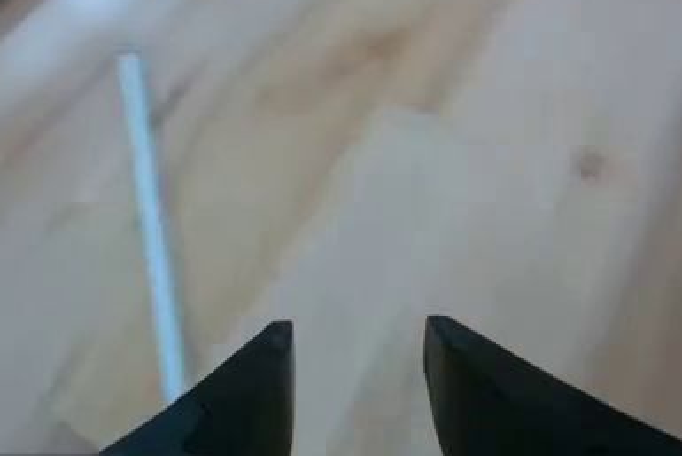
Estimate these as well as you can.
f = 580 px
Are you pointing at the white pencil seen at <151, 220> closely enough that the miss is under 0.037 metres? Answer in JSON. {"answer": false}
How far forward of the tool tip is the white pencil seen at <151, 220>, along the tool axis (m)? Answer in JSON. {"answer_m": 0.100}
